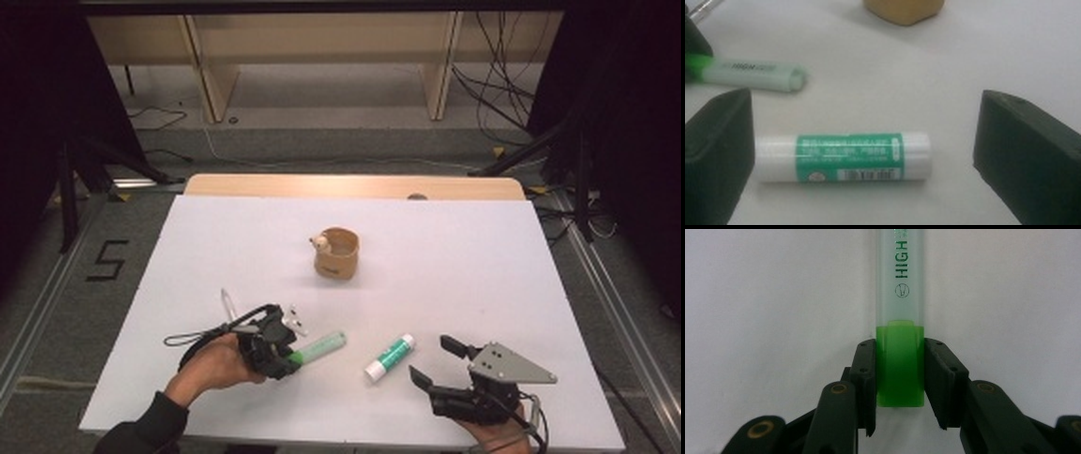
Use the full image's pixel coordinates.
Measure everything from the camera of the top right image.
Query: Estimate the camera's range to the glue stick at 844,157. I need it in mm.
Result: The depth is 179 mm.
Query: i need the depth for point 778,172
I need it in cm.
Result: Somewhere near 18 cm.
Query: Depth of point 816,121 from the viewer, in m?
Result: Looks like 0.23 m.
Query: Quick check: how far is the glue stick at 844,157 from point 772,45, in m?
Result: Approximately 0.17 m.
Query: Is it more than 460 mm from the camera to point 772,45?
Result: No
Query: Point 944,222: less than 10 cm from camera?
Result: No
